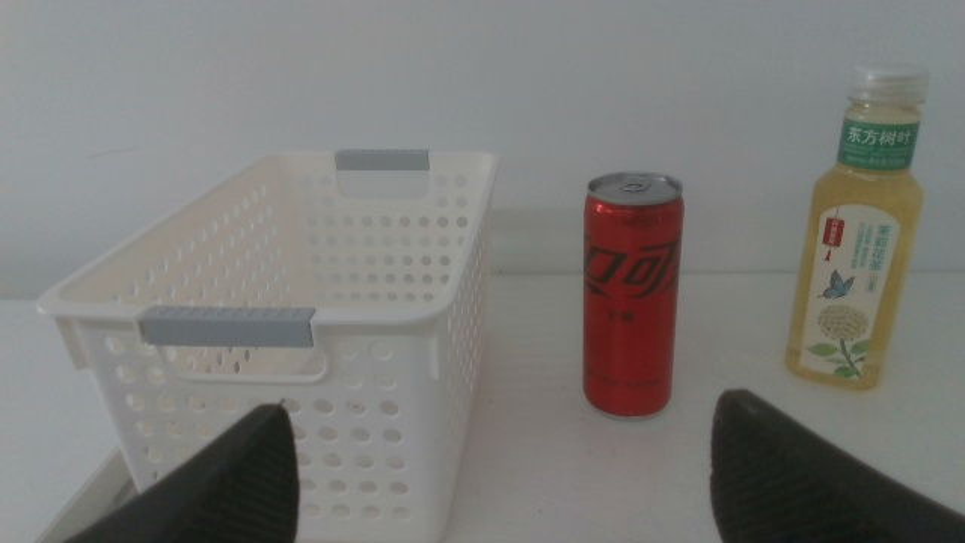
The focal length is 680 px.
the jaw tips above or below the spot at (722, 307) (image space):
below
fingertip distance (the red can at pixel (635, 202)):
26 cm
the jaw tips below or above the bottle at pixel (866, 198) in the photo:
below
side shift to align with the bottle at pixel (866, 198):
right by 22 cm
